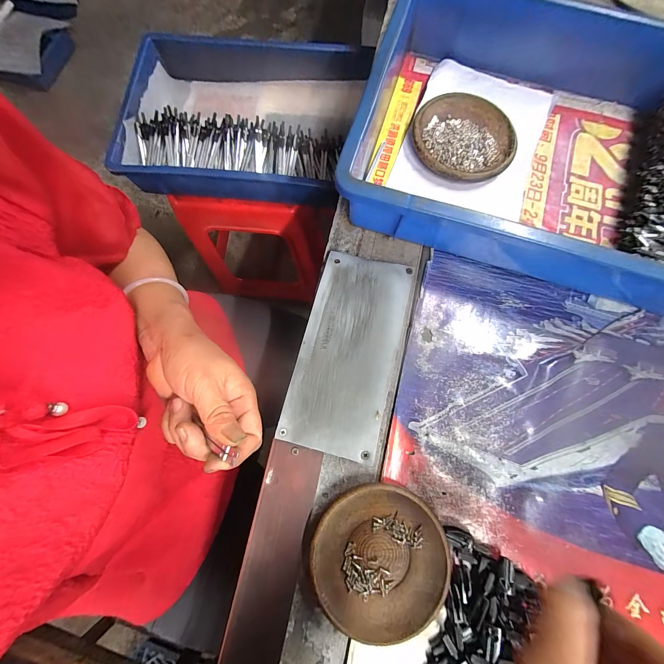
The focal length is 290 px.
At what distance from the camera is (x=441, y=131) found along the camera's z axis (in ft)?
1.074

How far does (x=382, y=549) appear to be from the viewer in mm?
252

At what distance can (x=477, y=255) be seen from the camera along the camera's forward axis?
30.1cm

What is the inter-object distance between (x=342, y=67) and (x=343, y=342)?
52.4cm

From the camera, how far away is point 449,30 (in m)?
0.335

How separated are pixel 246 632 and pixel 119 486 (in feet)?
0.539

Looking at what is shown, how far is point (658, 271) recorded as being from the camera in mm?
231

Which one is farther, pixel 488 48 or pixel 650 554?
pixel 488 48

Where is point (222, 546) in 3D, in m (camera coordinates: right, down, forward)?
(-0.156, 0.306, 0.408)

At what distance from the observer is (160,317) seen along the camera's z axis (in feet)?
0.848

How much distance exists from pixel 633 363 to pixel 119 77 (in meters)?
1.788

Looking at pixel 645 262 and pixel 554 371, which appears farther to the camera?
pixel 554 371

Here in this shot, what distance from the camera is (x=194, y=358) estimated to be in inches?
8.97

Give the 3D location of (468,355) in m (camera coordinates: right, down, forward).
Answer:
(0.140, 0.024, 0.292)

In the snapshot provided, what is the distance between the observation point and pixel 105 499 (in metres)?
0.224

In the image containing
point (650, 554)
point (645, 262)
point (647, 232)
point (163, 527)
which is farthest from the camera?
point (163, 527)

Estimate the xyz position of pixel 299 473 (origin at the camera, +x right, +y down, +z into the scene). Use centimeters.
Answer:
(-3.1, 13.3, 26.8)

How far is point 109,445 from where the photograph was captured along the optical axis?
231 millimetres

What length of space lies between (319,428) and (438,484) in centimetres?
12.1

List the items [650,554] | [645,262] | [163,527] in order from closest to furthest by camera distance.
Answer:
[645,262], [650,554], [163,527]

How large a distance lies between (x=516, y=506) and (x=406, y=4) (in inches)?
18.96

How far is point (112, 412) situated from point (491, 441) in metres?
0.338

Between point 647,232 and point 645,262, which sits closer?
point 645,262
